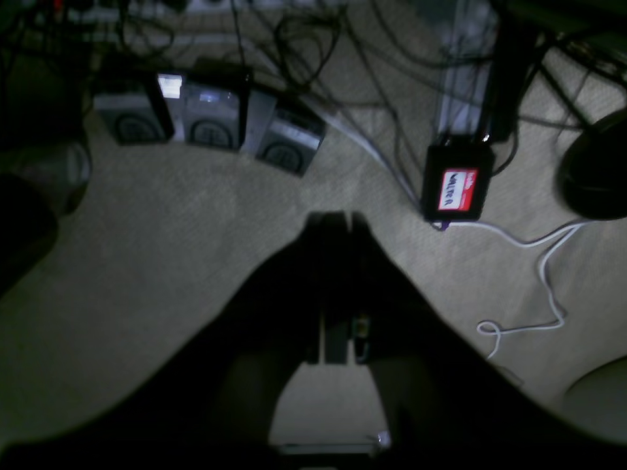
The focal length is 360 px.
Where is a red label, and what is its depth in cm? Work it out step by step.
Pixel: (457, 186)
Opposite edges: (454, 211), (461, 167)
Size in the image = √((461 - 454)² + (211 - 167)²) = 45 px
True size ≈ 6.9 cm
Depth = focal length · true size / size in the image = 360 · 6.9 / 45 = 55.2 cm
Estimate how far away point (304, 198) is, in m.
0.639
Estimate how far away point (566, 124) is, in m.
0.535
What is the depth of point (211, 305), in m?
0.840
